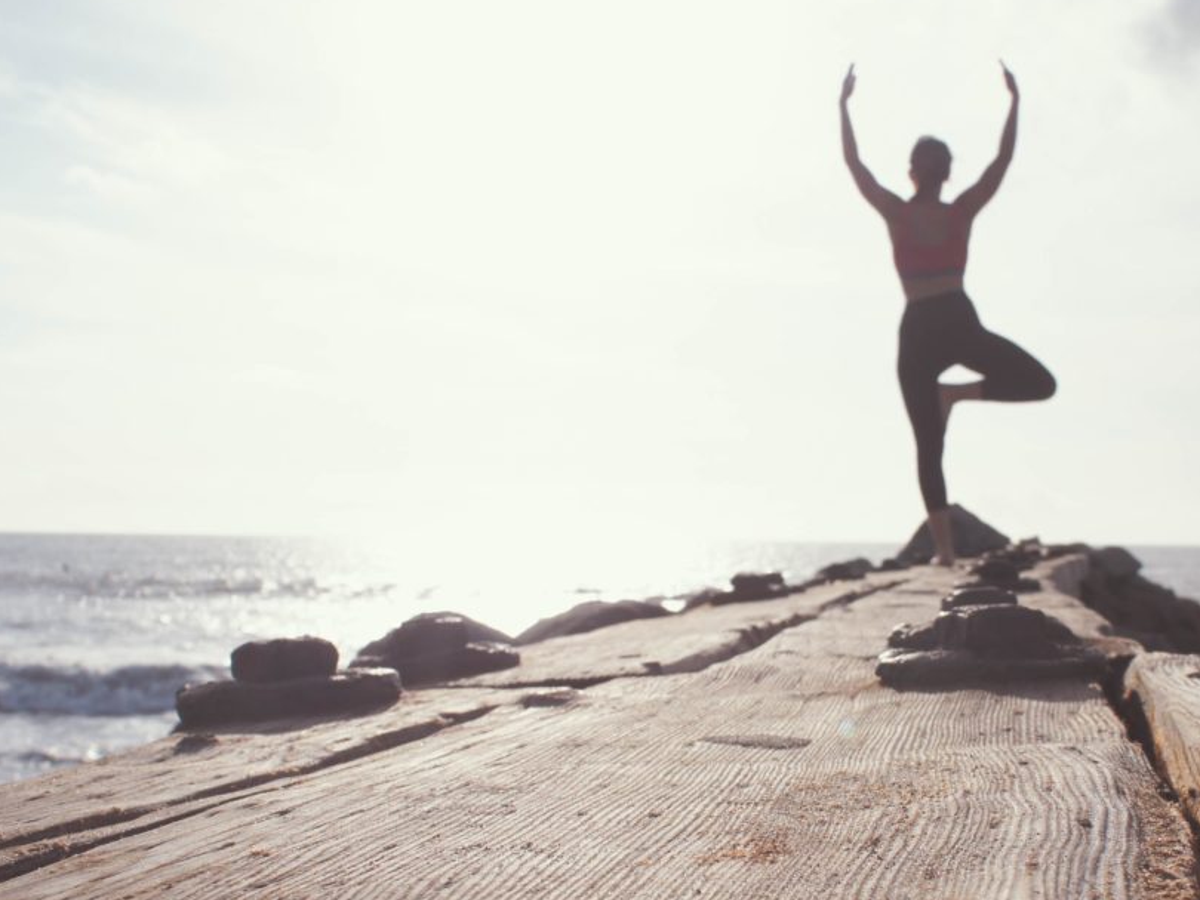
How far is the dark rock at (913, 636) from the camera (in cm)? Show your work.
Edge pixels: (887, 638), (934, 635)
Physical size ~ 11.3 cm
Size in pixels = sqrt((934 - 887)**2 + (638 - 635)**2) = 47 px
Focal length ~ 1210 px
Depth = focal length * physical size / size in pixels = 1210 * 11.3 / 47 = 290.9 cm
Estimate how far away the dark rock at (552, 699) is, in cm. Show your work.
Edge pixels: (516, 701), (580, 696)
Physical size ~ 13.6 cm
Size in pixels = sqrt((580 - 516)**2 + (701 - 696)**2) = 64 px
Depth = focal length * physical size / size in pixels = 1210 * 13.6 / 64 = 257.1 cm
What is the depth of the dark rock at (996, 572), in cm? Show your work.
Edge pixels: (972, 569), (1020, 578)
Physical size ~ 22.7 cm
Size in pixels = sqrt((1020 - 972)**2 + (578 - 569)**2) = 49 px
Depth = focal length * physical size / size in pixels = 1210 * 22.7 / 49 = 560.6 cm
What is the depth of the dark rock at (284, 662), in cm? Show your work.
Edge pixels: (229, 665), (339, 655)
Physical size ~ 26.3 cm
Size in pixels = sqrt((339 - 229)**2 + (665 - 655)**2) = 110 px
Depth = focal length * physical size / size in pixels = 1210 * 26.3 / 110 = 289.3 cm
